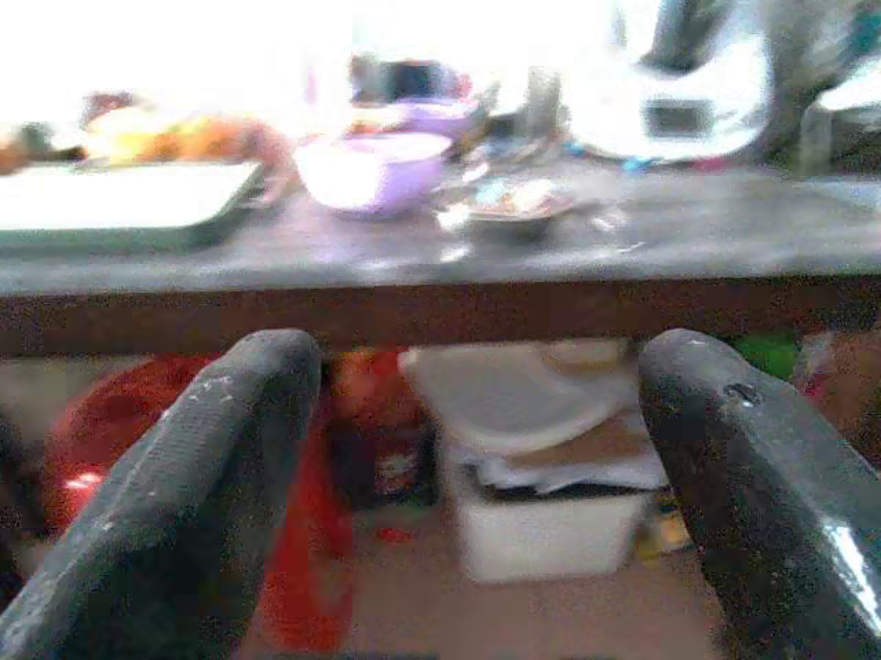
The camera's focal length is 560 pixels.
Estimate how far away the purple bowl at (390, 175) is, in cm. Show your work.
True size ≈ 13.9 cm
Edge pixels: (300, 175), (442, 175)
Size in the image = 442 - 300 = 142 px
Depth = focal length × true size / size in the image = 560 × 13.9 / 142 = 54.8 cm
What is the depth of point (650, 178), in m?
0.764
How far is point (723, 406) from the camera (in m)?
0.074
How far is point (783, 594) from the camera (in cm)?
6.2
